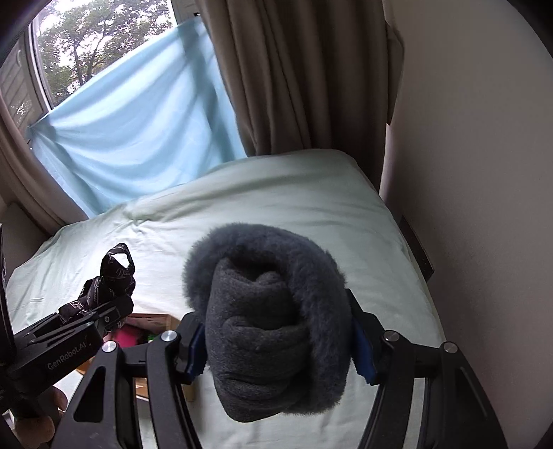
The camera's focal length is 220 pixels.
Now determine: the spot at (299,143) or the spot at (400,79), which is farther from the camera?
the spot at (299,143)

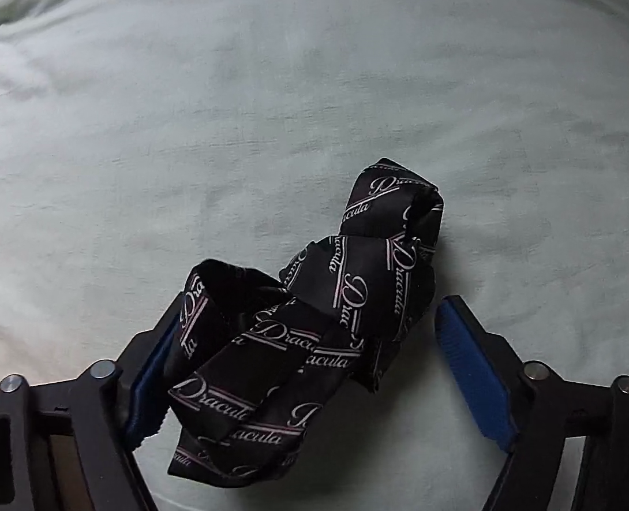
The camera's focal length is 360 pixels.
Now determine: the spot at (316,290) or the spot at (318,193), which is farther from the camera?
the spot at (318,193)

